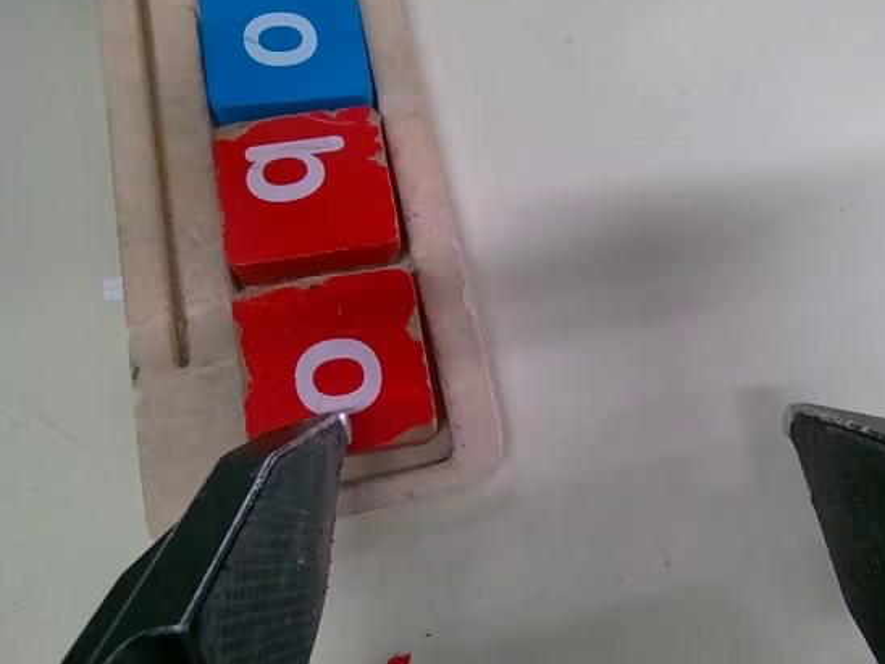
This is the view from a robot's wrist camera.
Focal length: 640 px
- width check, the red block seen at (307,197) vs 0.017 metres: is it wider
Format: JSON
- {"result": true}
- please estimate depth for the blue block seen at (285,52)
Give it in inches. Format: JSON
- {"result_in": 5.0}
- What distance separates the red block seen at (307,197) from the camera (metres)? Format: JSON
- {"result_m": 0.119}
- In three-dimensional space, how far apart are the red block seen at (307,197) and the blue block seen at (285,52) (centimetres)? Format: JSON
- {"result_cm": 3.4}
